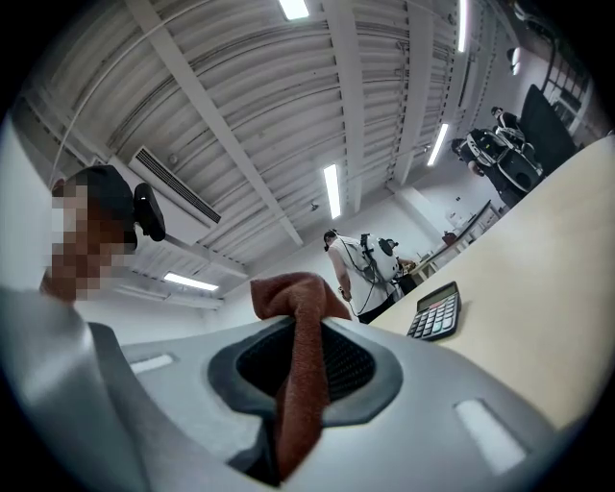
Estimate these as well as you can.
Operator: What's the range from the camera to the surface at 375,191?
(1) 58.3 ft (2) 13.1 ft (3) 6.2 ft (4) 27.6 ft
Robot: 2
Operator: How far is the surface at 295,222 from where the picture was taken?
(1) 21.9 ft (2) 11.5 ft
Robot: 2
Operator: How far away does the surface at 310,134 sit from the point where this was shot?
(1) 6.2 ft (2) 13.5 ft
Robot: 1
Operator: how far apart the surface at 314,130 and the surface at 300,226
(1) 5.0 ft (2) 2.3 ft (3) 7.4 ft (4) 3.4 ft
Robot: 3
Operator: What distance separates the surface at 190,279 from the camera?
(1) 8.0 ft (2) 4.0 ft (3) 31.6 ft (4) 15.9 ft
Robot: 1
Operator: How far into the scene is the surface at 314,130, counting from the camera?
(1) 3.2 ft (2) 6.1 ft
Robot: 2
